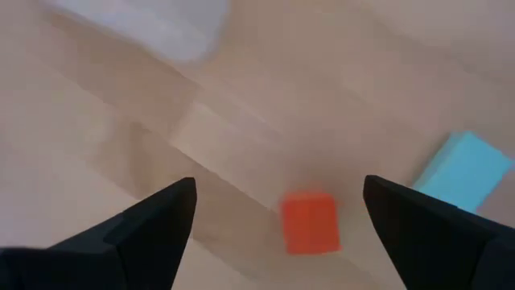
(1) If the gripper must avoid moving toward the teal block near [469, 166], should it shift right or left in the camera image?
Solution: left
(2) Would pulling the teal block near [469, 166] to the left bring it closer to the centre of the photo?
Solution: yes
